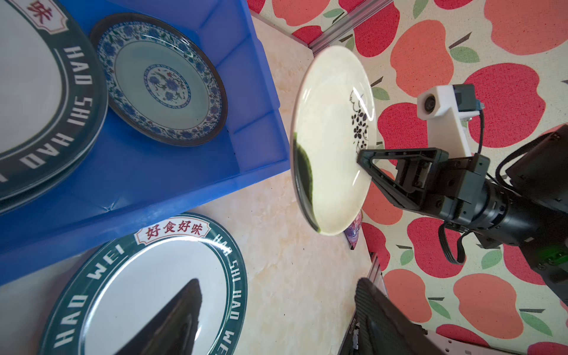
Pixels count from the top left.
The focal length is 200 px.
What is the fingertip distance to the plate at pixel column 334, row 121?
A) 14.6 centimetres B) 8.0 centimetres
A)
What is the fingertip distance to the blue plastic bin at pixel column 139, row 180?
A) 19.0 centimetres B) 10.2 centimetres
A)
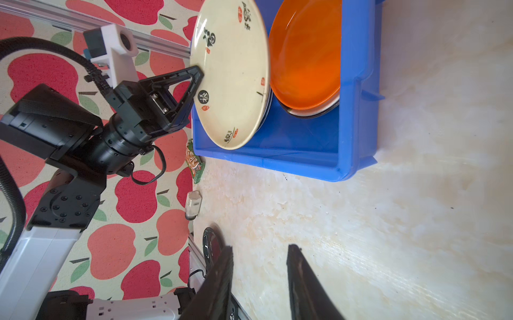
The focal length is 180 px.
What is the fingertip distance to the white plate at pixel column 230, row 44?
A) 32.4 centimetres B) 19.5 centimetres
B)
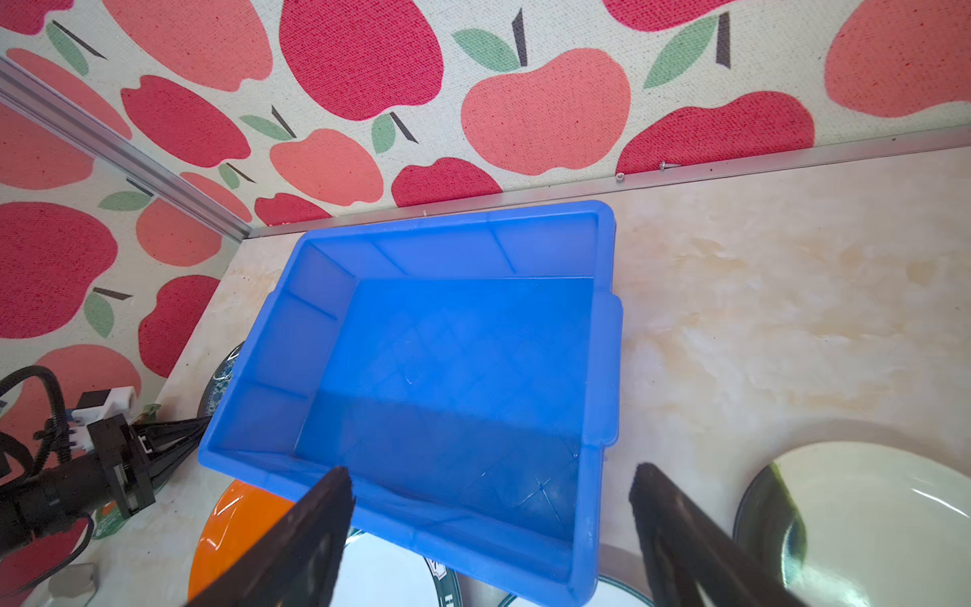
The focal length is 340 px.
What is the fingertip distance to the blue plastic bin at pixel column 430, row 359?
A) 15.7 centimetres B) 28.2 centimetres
B)
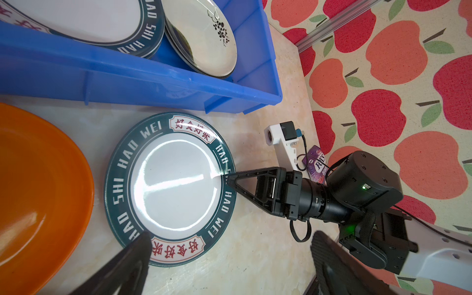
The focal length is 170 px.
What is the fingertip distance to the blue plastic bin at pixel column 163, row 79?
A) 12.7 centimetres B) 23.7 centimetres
A)
